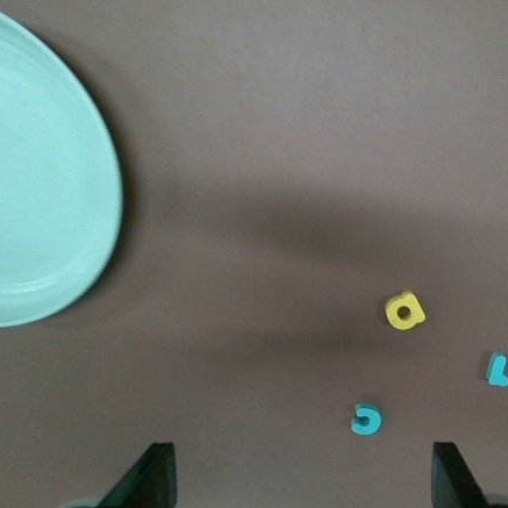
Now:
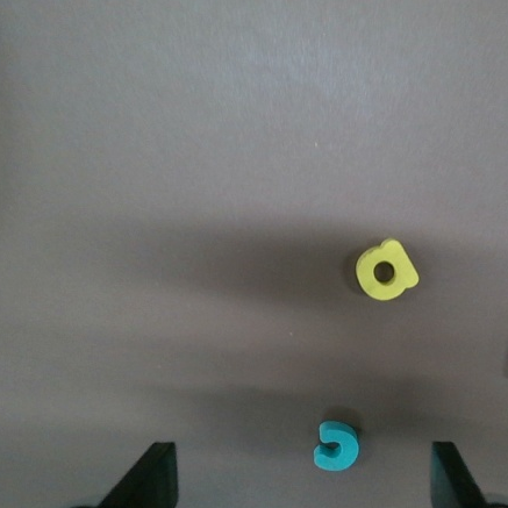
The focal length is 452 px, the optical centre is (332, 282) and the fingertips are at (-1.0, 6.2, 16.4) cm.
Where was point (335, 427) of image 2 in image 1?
[366, 406]
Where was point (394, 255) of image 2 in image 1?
[410, 302]
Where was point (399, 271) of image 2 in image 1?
[413, 312]
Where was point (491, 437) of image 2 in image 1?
[467, 417]
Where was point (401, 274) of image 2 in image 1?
[414, 314]
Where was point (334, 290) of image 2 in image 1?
[370, 320]
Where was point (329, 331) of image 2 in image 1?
[366, 346]
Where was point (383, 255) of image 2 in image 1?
[403, 302]
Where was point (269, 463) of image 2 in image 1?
[321, 427]
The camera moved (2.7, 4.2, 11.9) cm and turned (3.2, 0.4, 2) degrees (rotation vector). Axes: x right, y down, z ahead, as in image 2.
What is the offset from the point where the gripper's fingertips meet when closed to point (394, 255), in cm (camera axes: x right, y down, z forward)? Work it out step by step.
Same point in image 1: (410, 302)
Lens distortion: small
With the camera's turn undone = (410, 302) rotated by (-3.2, -0.4, -2) degrees = (408, 325)
Disparity in y = 325 − 255 = 70 px
Pixels from centre = 325 − 282 = 43 px
Depth = (focal length × move down − pixels from centre × move ahead) / disparity = (452 × 4.2 − 43 × 11.9) / 70 = (1898.4 − 511.7) / 70 = 1386.7 / 70 = 19.8 cm
Right of the camera = (x − centre x) × depth / focal length = (394 − 332) × 19.8 / 452 = 2.7 cm
Down from the camera = (y − centre y) × depth / focal length = (255 − 282) × 19.8 / 452 = -1.2 cm
From the fingertips = (right, down, depth) − fingertips = (2.7, -1.2, 19.8) − (-1.0, 6.2, 16.4) = (3.7, -7.4, 3.4) cm
Between the fingers? no
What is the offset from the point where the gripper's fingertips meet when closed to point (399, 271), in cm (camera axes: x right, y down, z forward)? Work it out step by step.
Same point in image 1: (413, 312)
Lens distortion: small
With the camera's turn undone = (413, 312) rotated by (-3.2, -0.4, -2) degrees = (412, 335)
Disparity in y = 335 − 271 = 64 px
Pixels from centre = 335 − 282 = 53 px
Depth = (focal length × move down − pixels from centre × move ahead) / disparity = (452 × 4.2 − 53 × 11.9) / 64 = (1898.4 − 630.7) / 64 = 1267.7 / 64 = 19.8 cm
Right of the camera = (x − centre x) × depth / focal length = (399 − 332) × 19.8 / 452 = 2.9 cm
Down from the camera = (y − centre y) × depth / focal length = (271 − 282) × 19.8 / 452 = -0.5 cm
From the fingertips = (right, down, depth) − fingertips = (2.9, -0.5, 19.8) − (-1.0, 6.2, 16.4) = (3.9, -6.7, 3.4) cm
Between the fingers? no
